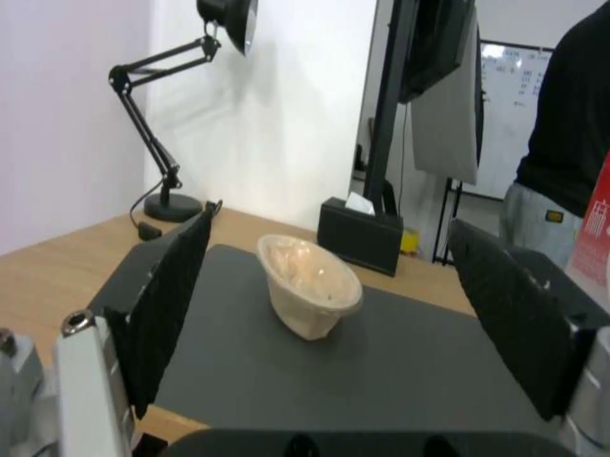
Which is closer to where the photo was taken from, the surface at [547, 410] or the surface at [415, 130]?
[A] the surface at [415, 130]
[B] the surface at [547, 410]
[B]
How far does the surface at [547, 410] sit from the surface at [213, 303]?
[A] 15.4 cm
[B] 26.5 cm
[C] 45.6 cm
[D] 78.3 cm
[C]
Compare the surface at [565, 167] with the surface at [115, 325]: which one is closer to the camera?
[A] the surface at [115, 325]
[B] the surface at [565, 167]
[A]
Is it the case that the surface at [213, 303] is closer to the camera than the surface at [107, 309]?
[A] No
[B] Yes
[A]
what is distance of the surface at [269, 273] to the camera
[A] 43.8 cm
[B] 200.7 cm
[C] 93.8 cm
[A]
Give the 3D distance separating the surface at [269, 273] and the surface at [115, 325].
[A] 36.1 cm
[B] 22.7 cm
[A]
